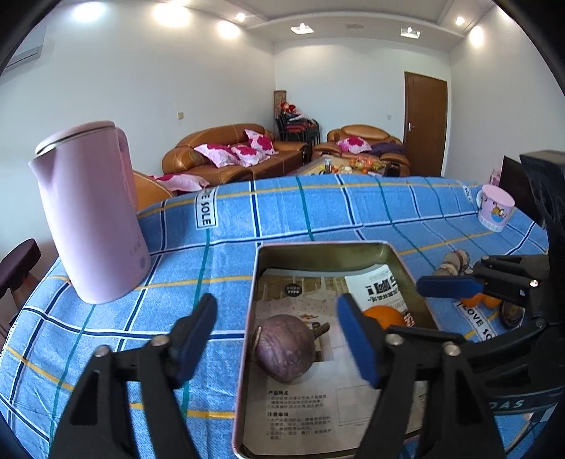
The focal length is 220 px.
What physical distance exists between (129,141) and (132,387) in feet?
7.621

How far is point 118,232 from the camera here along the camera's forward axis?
0.212 m

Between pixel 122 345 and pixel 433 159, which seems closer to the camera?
pixel 122 345

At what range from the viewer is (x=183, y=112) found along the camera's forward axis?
2114 mm

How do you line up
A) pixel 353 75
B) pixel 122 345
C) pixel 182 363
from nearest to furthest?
pixel 182 363 → pixel 122 345 → pixel 353 75

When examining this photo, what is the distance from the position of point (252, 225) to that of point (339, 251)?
0.148m

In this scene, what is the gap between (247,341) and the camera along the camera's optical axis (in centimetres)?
13.5

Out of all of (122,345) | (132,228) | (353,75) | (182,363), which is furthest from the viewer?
(353,75)

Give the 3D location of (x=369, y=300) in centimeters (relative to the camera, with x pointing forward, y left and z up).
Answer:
(20.9, -10.0, -6.3)

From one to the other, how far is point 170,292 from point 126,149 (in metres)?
0.247

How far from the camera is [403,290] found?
18.8cm

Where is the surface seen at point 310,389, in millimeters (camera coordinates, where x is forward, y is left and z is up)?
(137, -27, -114)

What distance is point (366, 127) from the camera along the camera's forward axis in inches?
126.11

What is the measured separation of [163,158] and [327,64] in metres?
3.508

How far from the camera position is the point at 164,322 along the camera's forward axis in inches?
7.55

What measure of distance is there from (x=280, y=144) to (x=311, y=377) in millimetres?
3467

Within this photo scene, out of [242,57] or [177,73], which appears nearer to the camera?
[177,73]

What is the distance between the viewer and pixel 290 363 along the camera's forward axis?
125mm

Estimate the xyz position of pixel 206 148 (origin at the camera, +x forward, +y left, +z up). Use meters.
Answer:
(2.048, 0.736, 0.989)

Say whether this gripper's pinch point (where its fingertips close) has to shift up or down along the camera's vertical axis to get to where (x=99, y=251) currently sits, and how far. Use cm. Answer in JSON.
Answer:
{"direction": "up", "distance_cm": 2.4}

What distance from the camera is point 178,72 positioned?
1.799m

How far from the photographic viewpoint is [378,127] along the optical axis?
10.878 feet

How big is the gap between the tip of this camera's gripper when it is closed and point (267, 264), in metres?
0.113

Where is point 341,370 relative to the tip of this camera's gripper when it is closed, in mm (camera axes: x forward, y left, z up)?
(18, -54, -71)

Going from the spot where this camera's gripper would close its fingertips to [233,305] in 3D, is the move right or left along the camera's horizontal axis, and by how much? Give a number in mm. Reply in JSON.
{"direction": "left", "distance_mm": 44}

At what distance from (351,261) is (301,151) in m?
3.199

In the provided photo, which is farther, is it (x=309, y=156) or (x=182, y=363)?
(x=309, y=156)
